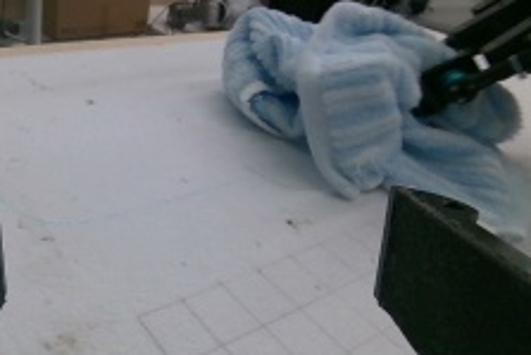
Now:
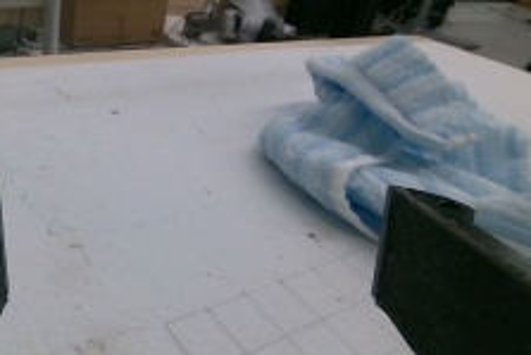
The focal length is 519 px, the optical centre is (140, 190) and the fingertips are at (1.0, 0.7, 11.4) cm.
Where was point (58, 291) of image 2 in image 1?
[28, 286]
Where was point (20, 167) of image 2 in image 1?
out of view
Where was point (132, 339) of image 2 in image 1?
[103, 333]
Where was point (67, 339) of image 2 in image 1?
[36, 335]
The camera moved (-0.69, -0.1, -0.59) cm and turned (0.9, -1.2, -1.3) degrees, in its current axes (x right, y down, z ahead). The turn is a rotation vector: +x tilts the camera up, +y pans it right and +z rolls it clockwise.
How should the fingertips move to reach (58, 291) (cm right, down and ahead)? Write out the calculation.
In image 1: (28, 286)
Lens distortion: small
With the camera's turn undone = (28, 286) rotated by (-0.9, 1.2, 1.3) degrees = (37, 292)
Shift in x = 37 − 58 = -21 px
Pixels from centre = 37 − 140 = -103 px
Depth = (focal length × move right − pixels from centre × move ahead) / shift = (519 × (-0.69) − (-103) × (-0.59)) / (-21) = (-358.11 − 60.77) / (-21) = -418.88 / (-21) = 19.9 cm
Right of the camera = (x − centre x) × depth / focal length = (58 − 140) × 19.9 / 519 = -3.1 cm
Down from the camera = (y − centre y) × depth / focal length = (291 − 190) × 19.9 / 519 = 3.9 cm
Offset = (right, down, depth) − fingertips = (-3.1, 3.9, 19.9) − (1.0, 0.7, 11.4) = (-4.1, 3.2, 8.5) cm
Between the fingers? no
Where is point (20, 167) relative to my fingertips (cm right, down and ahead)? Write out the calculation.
In image 1: out of view, so can't triangulate
Depth ≈ 27.1 cm
Right of the camera = (x − centre x) × depth / focal length = (20 − 140) × 27.1 / 519 = -6.3 cm
Down from the camera = (y − centre y) × depth / focal length = (167 − 190) × 27.1 / 519 = -1.2 cm
Offset = (right, down, depth) − fingertips = (-6.3, -1.2, 27.1) − (1.0, 0.7, 11.4) = (-7.3, -1.9, 15.7) cm
Between the fingers? no
